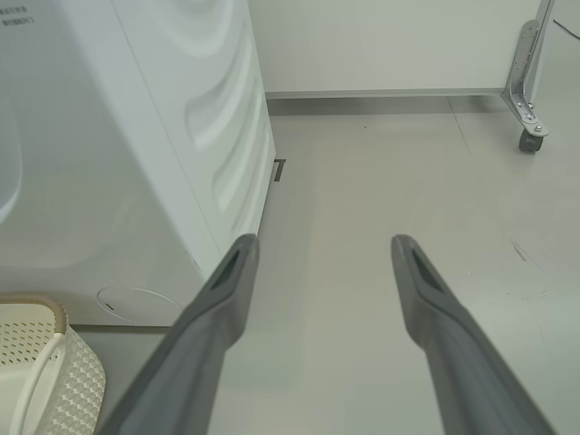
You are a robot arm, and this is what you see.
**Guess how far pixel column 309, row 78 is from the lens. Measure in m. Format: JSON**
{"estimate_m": 0.866}

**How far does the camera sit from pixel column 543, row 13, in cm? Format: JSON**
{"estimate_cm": 69.3}

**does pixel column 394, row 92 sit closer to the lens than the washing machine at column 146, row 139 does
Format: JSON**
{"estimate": false}

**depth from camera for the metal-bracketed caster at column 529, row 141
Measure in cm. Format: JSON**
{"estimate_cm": 71.5}

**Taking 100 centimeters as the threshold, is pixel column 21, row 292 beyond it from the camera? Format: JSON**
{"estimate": false}

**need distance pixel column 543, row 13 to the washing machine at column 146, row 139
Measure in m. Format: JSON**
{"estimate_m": 0.850}

